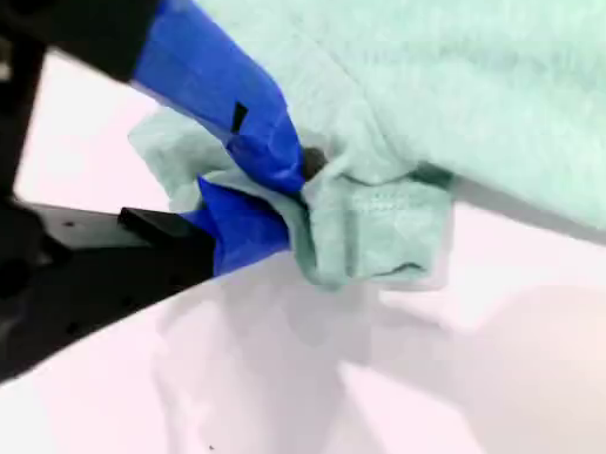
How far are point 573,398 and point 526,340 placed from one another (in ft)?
0.045

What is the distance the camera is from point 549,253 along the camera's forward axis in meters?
0.095

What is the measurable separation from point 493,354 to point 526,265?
2.2 cm

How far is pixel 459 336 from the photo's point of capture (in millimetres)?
107

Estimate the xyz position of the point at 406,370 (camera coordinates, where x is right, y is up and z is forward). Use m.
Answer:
(0.024, -0.037, 0.115)

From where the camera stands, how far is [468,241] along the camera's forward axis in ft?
0.341

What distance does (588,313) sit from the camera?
91 millimetres

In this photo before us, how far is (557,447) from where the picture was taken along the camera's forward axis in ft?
0.313

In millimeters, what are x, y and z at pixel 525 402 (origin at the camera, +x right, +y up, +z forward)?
(45, -39, 99)

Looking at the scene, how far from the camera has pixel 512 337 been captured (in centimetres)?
10.0

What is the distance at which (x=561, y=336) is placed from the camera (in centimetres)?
9.4

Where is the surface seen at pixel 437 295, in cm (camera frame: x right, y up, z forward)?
(3.0, -1.7, 11.0)

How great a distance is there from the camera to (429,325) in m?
0.111

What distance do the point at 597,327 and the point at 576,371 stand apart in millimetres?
10

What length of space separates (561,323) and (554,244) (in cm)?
1.7

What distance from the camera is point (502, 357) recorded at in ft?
0.333
